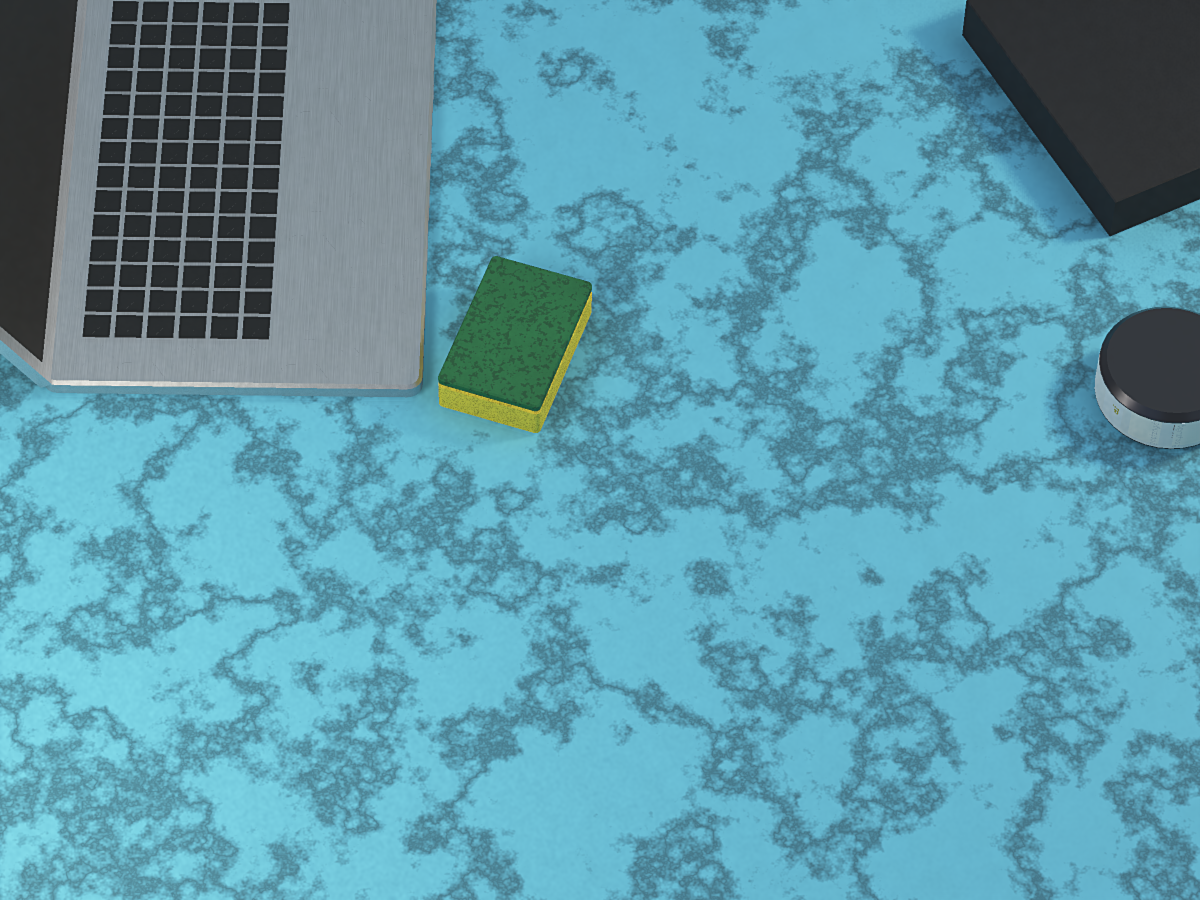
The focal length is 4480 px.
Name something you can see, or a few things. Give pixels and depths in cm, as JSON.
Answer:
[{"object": "sponge", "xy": [515, 344], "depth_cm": 264.7}]

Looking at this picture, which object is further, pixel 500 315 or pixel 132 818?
pixel 500 315

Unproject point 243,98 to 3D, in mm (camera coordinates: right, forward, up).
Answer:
(-221, 2774, 218)

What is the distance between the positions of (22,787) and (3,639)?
10.0 cm

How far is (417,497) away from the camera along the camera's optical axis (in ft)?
8.589

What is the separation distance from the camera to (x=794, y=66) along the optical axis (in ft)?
9.221

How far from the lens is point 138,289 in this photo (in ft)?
8.820

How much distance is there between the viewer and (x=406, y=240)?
8.898 feet

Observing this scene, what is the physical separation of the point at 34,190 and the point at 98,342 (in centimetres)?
10.6

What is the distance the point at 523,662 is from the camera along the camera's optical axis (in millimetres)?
2553

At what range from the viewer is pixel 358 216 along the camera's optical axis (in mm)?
2722

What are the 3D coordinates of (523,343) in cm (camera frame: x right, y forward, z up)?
(-4.5, 264.7, 6.3)

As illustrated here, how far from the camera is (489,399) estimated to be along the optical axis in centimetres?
263.2

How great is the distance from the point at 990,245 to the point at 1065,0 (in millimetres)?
179

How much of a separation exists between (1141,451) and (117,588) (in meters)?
0.606

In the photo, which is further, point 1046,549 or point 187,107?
point 187,107

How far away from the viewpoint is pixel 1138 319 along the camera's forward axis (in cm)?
265.5
